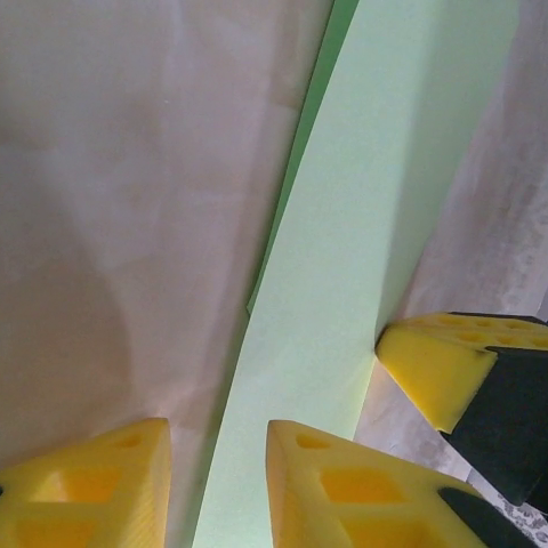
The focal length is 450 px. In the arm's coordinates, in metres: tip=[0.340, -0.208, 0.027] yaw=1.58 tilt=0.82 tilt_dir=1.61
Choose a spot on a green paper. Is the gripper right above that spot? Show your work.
Green paper: pixel (419, 63)
Going straight down, the gripper lands at: (179, 414)
Gap right in the picture ≈ 0.092 m
Gap up in the picture ≈ 0.072 m
Picture right, in the arm's axes = (cos(yaw), sin(yaw)) = (cos(1.58), sin(1.58)) = (-0.009, 1.000)
Picture up, in the arm's axes = (-sin(yaw), cos(yaw)) = (-1.000, -0.009)
Move = gap right * picture right + gap up * picture up = 0.092 * (-0.009, 1.000) + 0.072 * (-1.000, -0.009) = (-0.073, 0.091) m
Goal = tip + move = (0.340, -0.208) + (-0.073, 0.091) = (0.267, -0.117) m
Distance to move = sqrt((-0.073)^2 + 0.091^2) = 0.117 m
Lined up (within 0.02 m)? 0.117 >= 0.02, so no
